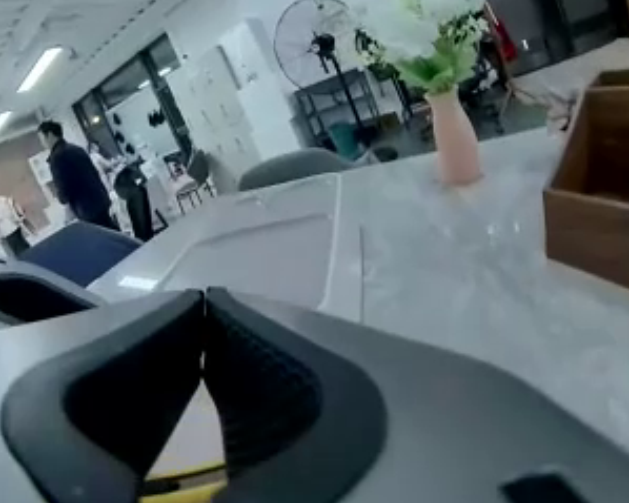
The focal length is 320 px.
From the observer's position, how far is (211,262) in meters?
0.36

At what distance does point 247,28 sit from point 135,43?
5.982 feet

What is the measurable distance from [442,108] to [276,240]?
0.932 ft

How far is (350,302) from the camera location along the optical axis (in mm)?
315

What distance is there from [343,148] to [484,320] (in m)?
2.83

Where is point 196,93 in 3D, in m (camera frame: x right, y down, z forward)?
(-1.327, -1.808, 3.201)

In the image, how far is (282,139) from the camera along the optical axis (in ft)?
10.52

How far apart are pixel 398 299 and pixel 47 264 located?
2.928 feet

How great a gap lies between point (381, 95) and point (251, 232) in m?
3.28

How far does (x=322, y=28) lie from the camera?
275.6 centimetres

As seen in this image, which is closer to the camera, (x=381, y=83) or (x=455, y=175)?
(x=455, y=175)

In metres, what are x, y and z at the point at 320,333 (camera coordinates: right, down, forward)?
(0.002, 0.021, 0.088)

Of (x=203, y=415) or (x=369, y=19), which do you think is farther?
(x=369, y=19)

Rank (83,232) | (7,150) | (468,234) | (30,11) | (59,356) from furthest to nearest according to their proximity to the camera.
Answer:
(7,150)
(30,11)
(83,232)
(468,234)
(59,356)

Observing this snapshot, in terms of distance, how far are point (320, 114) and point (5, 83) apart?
12.705ft

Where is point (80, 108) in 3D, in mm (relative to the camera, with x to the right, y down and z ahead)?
(-3386, -1932, 3456)

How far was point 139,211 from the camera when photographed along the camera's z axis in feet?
5.41

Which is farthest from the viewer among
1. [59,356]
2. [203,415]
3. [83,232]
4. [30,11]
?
[30,11]

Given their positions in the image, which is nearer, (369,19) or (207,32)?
(369,19)

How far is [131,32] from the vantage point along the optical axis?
3.02 meters

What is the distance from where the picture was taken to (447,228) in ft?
1.32

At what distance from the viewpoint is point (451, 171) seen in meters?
0.46

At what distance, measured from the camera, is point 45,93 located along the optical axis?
9.796 feet
